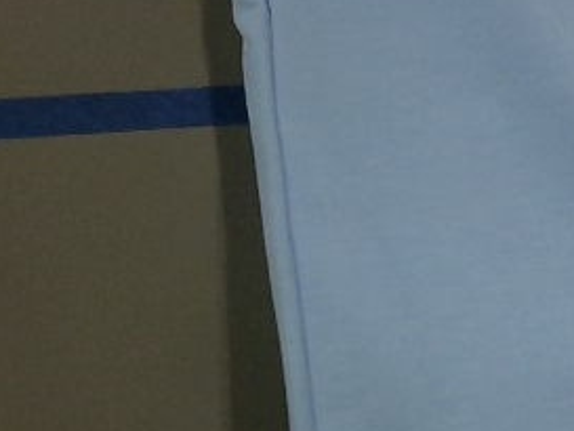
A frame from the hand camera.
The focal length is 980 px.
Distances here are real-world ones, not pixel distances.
* **pixel (524, 255)–pixel (541, 207) distance:** 1.3 centimetres
* **depth reading for pixel (429, 305):** 21.2 centimetres
* **pixel (459, 188) depth (from camera):** 22.2 centimetres
